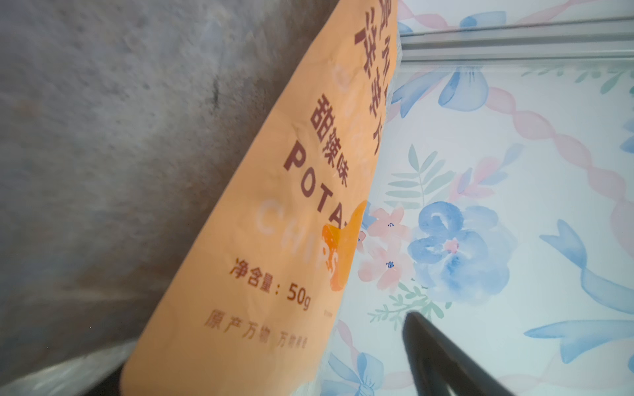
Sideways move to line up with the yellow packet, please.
Left 0.022 meters.
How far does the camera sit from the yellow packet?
0.072 meters.
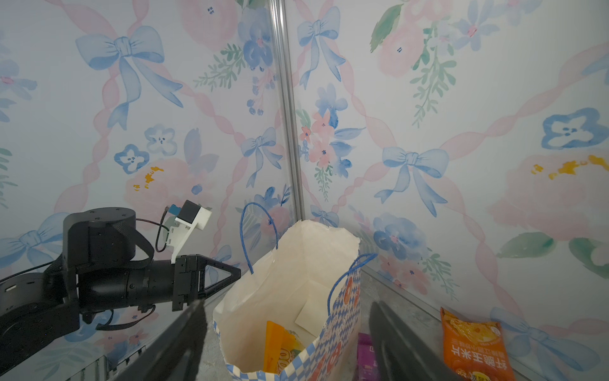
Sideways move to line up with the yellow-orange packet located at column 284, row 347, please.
Left 0.016 meters.
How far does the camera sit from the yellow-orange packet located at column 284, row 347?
0.436 meters.
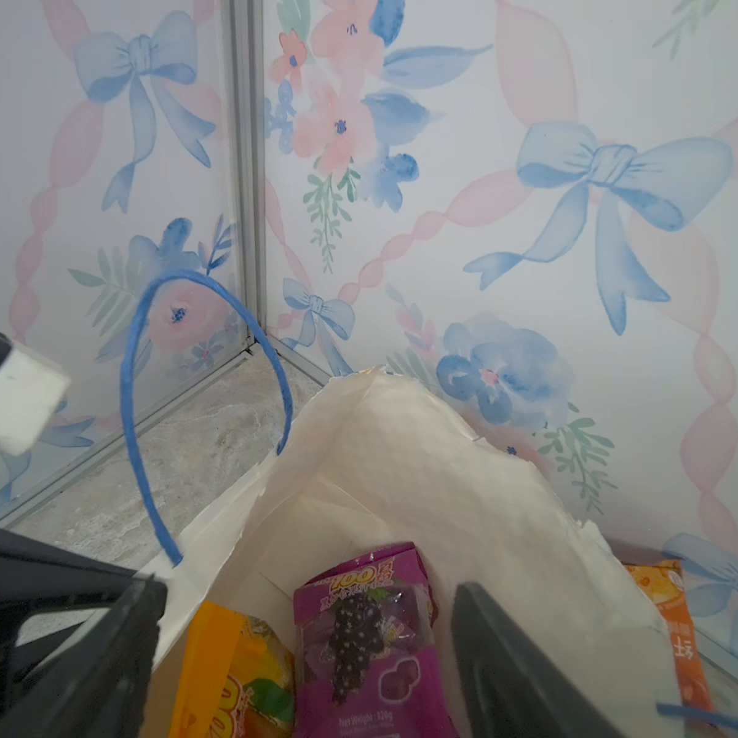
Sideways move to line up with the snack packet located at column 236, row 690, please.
Left 0.056 meters.
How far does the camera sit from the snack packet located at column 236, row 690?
0.304 meters.
